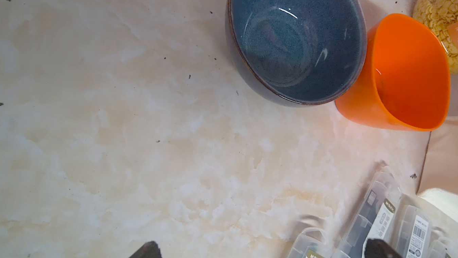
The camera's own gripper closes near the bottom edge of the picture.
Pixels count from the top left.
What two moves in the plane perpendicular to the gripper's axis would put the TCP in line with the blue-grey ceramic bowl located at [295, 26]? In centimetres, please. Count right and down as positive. (+4.0, -6.7)
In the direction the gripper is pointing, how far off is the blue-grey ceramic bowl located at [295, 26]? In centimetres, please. 22.1
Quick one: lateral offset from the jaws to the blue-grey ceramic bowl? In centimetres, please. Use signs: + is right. +4.0
